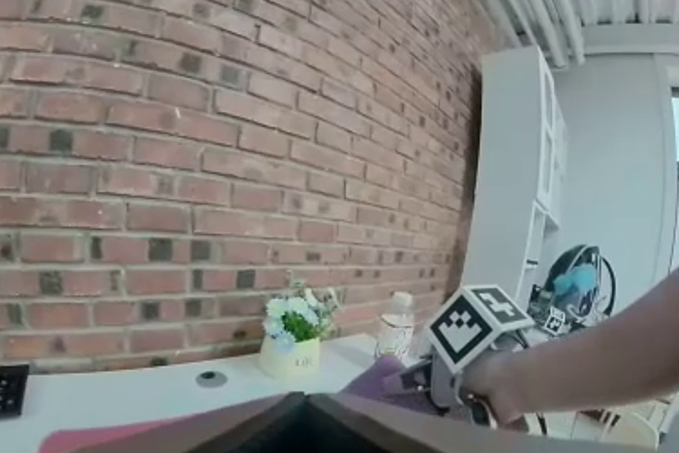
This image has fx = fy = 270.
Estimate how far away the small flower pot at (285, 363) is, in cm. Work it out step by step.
True size ≈ 12.0 cm
Edges: (259, 359), (319, 362)
Apparent size = √((319 − 259)² + (362 − 359)²) = 60 px
Depth = focal length × true size / apparent size = 270 × 12.0 / 60 = 54.0 cm
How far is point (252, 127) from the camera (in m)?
0.517
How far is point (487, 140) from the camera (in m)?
0.963
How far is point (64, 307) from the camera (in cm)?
38.2
